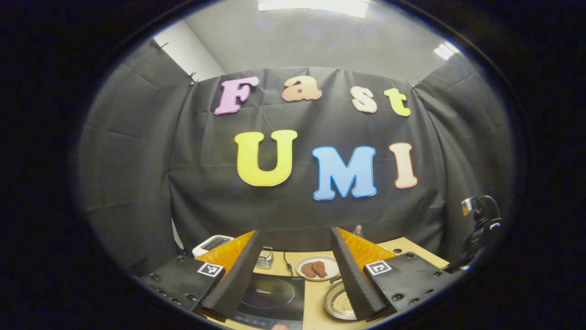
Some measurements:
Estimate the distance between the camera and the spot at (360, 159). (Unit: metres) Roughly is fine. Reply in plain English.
Estimated at 0.68 meters.
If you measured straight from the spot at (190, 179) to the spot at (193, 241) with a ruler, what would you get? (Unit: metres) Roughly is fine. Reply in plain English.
Around 0.53 meters.
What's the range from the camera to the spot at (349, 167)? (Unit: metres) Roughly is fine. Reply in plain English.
It's 0.69 meters away.
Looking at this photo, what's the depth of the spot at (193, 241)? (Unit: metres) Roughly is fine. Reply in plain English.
About 0.75 meters from the camera.
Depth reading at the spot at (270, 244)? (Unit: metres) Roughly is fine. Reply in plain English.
Close to 0.71 meters.
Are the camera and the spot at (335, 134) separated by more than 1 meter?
No
